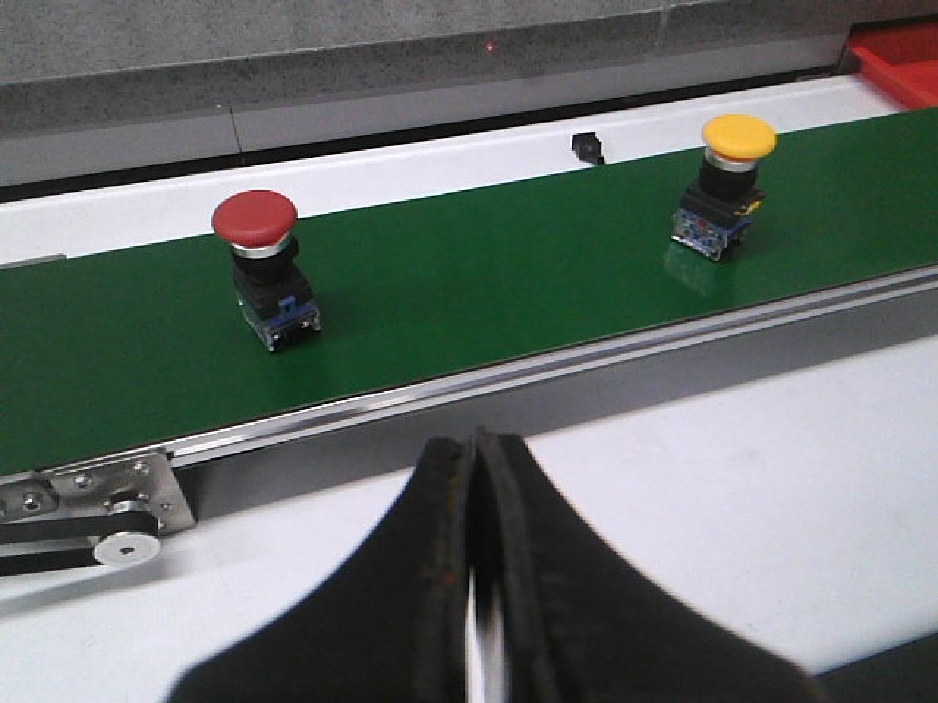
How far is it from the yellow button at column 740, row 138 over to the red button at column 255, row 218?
245 mm
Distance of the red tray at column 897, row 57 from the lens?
730 mm
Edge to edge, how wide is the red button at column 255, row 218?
36 mm
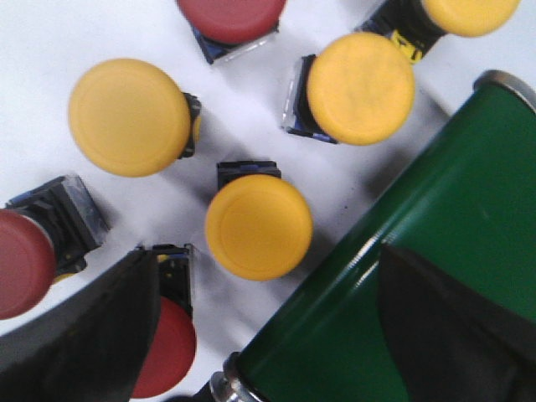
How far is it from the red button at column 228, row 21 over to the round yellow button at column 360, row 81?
49 mm
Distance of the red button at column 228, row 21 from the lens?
133 mm
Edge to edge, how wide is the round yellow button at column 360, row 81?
37 mm
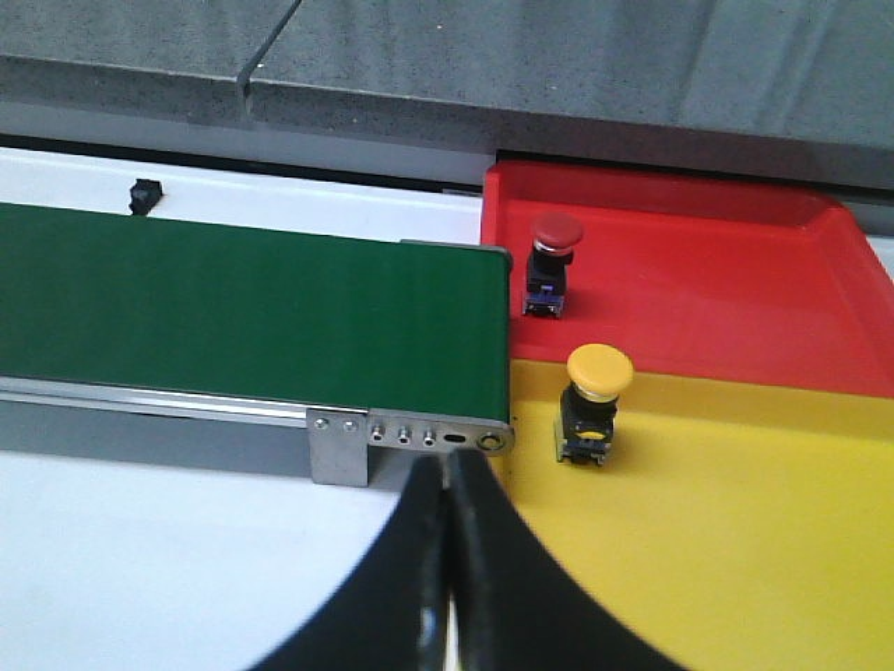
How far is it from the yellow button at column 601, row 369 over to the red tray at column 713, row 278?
239 mm
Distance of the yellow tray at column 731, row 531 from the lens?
404 mm
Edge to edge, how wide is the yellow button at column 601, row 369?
37 mm
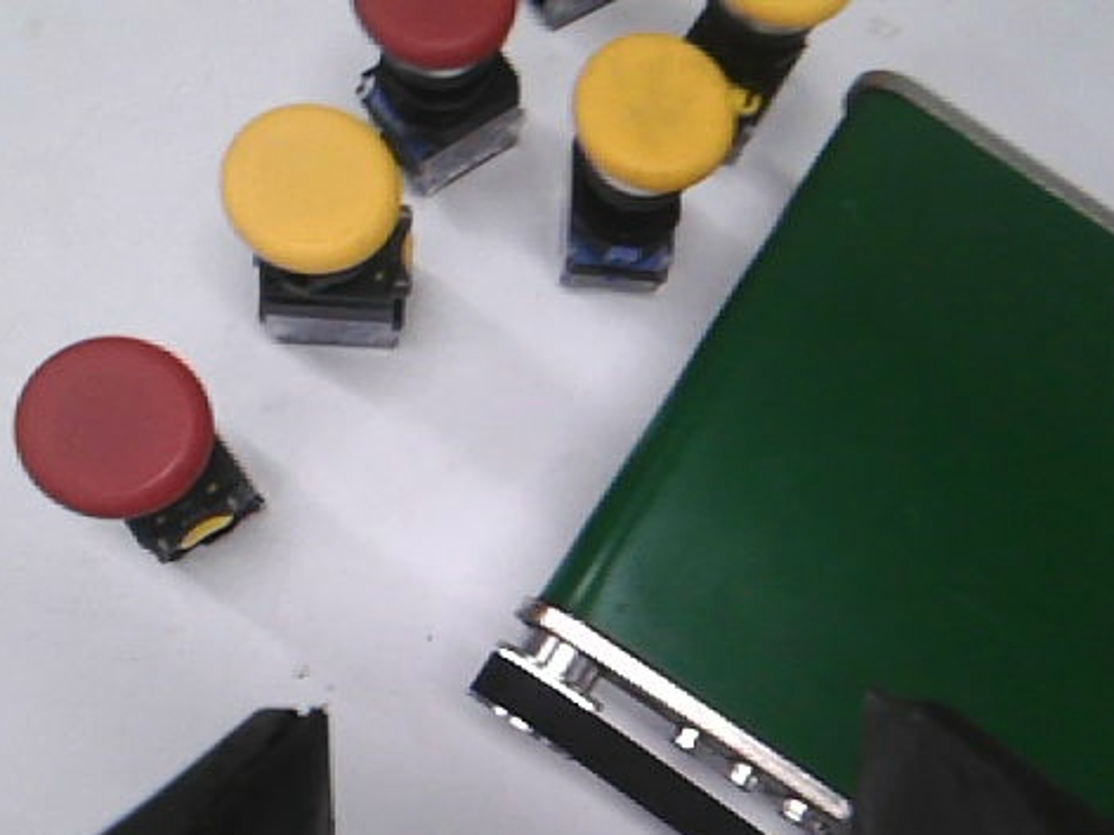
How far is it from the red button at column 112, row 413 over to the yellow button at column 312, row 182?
65 mm
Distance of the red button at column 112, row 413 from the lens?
238 mm
